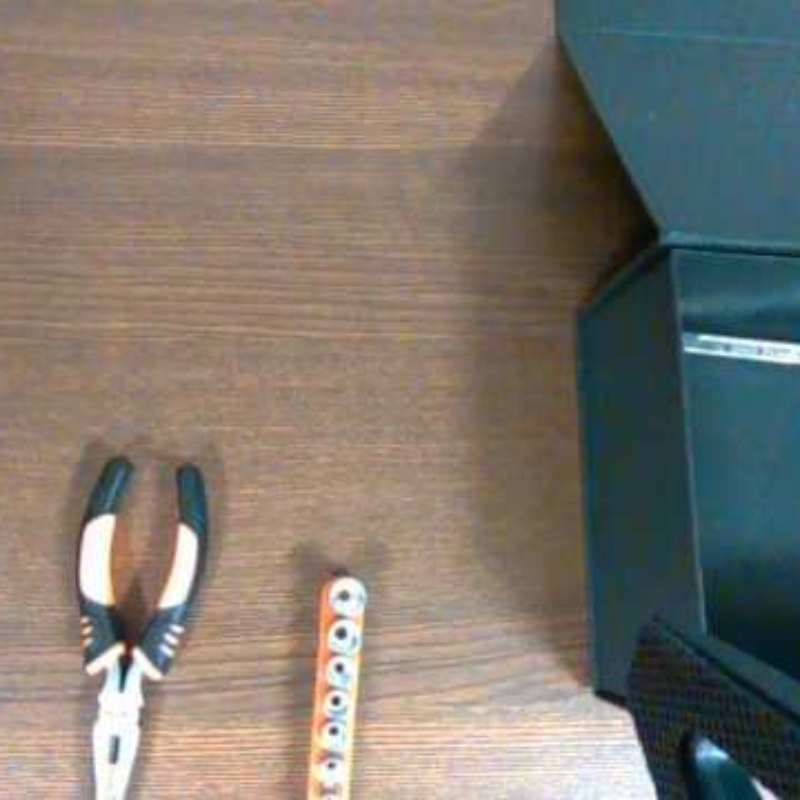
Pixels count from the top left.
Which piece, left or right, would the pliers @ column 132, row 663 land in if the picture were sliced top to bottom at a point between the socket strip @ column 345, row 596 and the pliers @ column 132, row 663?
left
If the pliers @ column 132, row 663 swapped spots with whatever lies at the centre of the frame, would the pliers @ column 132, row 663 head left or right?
right
